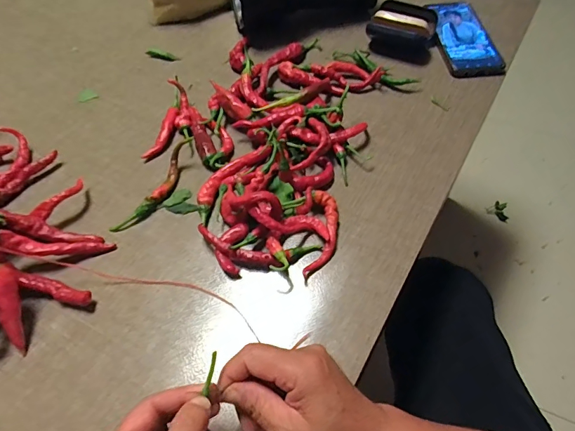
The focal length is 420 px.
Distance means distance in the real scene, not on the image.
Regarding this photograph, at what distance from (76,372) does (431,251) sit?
0.921 metres

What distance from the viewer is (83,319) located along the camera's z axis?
400 mm

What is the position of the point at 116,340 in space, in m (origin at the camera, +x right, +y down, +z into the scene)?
(-0.146, 0.108, 0.384)

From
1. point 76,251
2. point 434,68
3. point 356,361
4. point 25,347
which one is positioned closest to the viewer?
point 356,361

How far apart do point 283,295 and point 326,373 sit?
136 millimetres

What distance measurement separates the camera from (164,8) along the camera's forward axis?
0.654 meters

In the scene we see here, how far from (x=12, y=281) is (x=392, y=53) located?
0.519m

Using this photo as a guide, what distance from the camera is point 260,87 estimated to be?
53.6 cm

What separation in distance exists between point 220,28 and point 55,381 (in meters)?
0.516

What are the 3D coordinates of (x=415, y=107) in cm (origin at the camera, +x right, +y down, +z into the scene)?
(16.7, -13.9, 52.0)

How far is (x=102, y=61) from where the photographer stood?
0.615 meters

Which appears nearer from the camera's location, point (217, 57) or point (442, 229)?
point (217, 57)

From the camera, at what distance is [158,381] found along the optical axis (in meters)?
0.360

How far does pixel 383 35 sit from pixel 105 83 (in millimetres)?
384

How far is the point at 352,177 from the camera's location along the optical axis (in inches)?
18.19

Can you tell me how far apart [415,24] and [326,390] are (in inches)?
19.08

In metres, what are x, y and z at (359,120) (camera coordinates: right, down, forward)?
(0.092, -0.119, 0.513)

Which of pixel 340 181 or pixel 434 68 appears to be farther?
pixel 434 68

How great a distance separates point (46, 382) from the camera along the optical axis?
370 millimetres

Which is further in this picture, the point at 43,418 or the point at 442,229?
the point at 442,229

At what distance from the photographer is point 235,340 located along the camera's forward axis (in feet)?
1.218

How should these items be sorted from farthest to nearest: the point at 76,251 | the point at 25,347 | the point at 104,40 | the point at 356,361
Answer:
the point at 104,40
the point at 76,251
the point at 25,347
the point at 356,361

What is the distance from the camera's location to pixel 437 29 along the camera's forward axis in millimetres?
607
